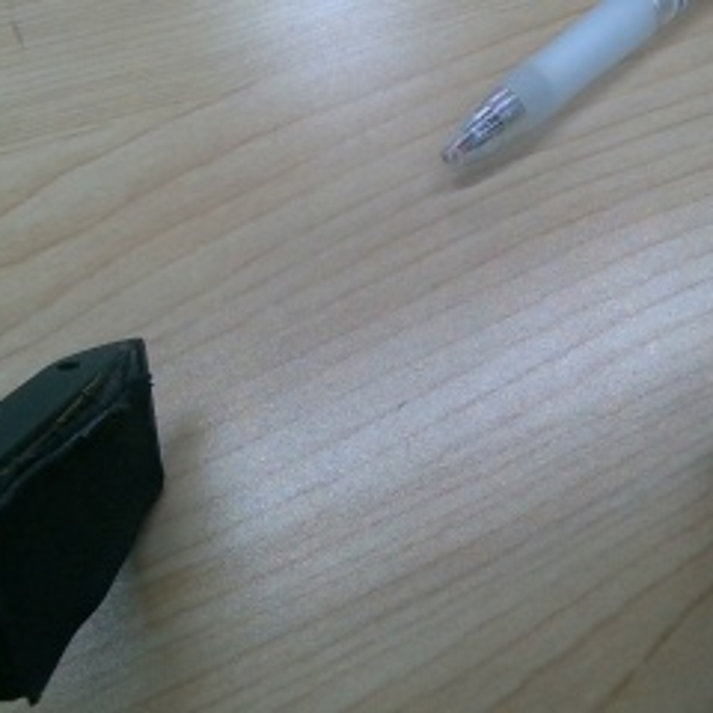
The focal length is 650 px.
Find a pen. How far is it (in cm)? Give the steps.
Location: (506, 111)
Endpoints: (541, 48), (576, 93)
Span in pixels = sqrt((576 - 541)^2 + (93 - 48)^2) = 57 px
Actual span ≈ 1.1 cm
Distance from the camera = focal length * actual span / span in pixels = 650 * 1.1 / 57 = 12.5 cm
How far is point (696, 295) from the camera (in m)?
0.109
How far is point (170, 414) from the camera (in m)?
0.101
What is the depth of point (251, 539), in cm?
9.3
